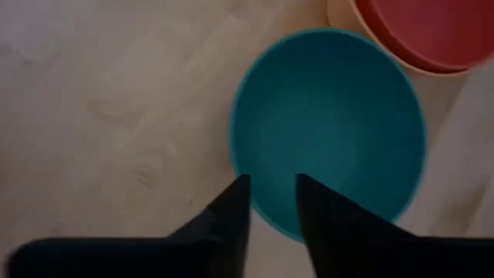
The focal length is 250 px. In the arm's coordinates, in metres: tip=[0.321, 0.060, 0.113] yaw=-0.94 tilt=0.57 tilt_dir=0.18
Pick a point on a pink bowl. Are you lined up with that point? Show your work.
Pink bowl: pixel (436, 32)
Where the gripper would land: (227, 183)
Gap right in the picture: about 0.174 m
Gap up in the picture: about 0.131 m
Picture right, in the arm's axes = (cos(yaw), sin(yaw)) = (cos(-0.94), sin(-0.94)) = (0.590, -0.808)
Picture up, in the arm's axes = (-sin(yaw), cos(yaw)) = (0.808, 0.590)
Move = gap right * picture right + gap up * picture up = 0.174 * (0.590, -0.808) + 0.131 * (0.808, 0.590) = (0.209, -0.063) m
Target = tip + move = (0.321, 0.060) + (0.209, -0.063) = (0.530, -0.003) m
Distance to move = sqrt(0.209^2 + (-0.063)^2) = 0.218 m
Lined up (within 0.02 m)? 0.218 >= 0.02, so no
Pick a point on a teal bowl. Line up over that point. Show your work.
Teal bowl: pixel (326, 120)
Where the gripper would land: (227, 183)
Gap right in the picture: about 0.082 m
Gap up in the picture: about 0.054 m
Picture right, in the arm's axes = (cos(yaw), sin(yaw)) = (cos(-0.94), sin(-0.94)) = (0.590, -0.808)
Picture up, in the arm's axes = (-sin(yaw), cos(yaw)) = (0.808, 0.590)
Move = gap right * picture right + gap up * picture up = 0.082 * (0.590, -0.808) + 0.054 * (0.808, 0.590) = (0.092, -0.034) m
Target = tip + move = (0.321, 0.060) + (0.092, -0.034) = (0.413, 0.026) m
Distance to move = sqrt(0.092^2 + (-0.034)^2) = 0.098 m
Already lined up (within 0.02 m)? 0.098 >= 0.02, so no
